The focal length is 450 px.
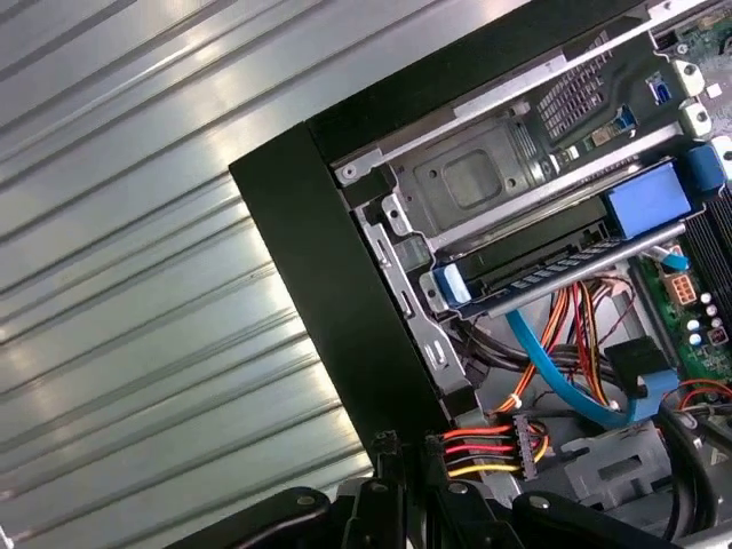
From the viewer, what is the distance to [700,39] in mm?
298

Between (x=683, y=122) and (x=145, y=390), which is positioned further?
(x=145, y=390)

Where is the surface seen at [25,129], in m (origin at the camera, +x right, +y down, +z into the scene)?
(-0.281, -0.124, 0.370)

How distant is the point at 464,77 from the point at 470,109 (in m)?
0.01

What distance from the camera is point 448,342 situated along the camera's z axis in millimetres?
178

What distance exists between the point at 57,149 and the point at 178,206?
0.11 m

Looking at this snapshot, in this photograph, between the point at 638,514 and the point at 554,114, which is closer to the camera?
the point at 554,114

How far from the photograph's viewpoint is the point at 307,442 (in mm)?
366

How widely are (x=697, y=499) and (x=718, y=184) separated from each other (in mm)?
161

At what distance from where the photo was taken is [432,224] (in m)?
0.34

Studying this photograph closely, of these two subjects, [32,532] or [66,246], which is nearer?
[66,246]

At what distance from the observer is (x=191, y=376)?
37.2 cm

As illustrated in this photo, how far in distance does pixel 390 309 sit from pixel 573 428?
23.9cm

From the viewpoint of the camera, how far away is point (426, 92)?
0.546 ft

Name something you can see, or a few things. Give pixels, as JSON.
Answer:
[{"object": "power cable", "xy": [479, 447]}]

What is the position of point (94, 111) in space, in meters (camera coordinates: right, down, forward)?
(-0.221, -0.137, 0.364)

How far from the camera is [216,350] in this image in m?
0.37

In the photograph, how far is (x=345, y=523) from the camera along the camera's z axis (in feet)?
0.35
